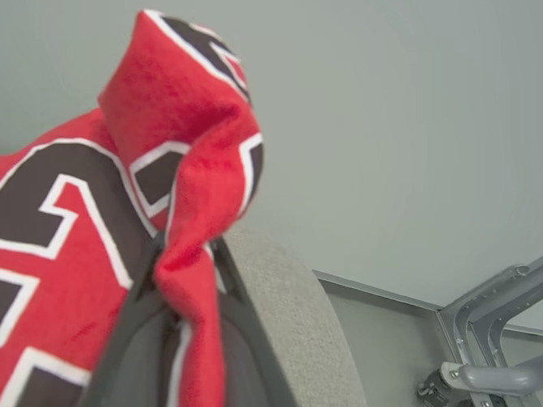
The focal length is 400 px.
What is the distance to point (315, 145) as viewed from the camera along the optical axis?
557mm

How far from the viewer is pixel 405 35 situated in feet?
1.535

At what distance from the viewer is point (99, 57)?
413 millimetres

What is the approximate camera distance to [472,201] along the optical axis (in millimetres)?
685

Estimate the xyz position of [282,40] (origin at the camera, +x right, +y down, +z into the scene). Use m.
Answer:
(0.009, -0.175, 0.441)

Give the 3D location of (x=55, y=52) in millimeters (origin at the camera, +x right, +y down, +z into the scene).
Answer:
(-234, -167, 397)

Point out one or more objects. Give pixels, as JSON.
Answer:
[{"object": "garment", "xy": [10, 273]}]

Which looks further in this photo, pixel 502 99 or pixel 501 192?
pixel 501 192

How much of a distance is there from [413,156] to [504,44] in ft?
0.551

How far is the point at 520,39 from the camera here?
495 mm

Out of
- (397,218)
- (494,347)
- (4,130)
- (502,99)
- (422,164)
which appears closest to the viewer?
(4,130)

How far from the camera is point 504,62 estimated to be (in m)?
0.514

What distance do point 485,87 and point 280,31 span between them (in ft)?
0.888

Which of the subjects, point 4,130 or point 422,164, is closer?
point 4,130

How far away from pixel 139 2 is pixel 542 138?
1.796ft

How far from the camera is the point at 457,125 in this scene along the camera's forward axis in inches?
22.59

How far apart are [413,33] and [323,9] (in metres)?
0.108

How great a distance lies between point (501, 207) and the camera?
702 mm
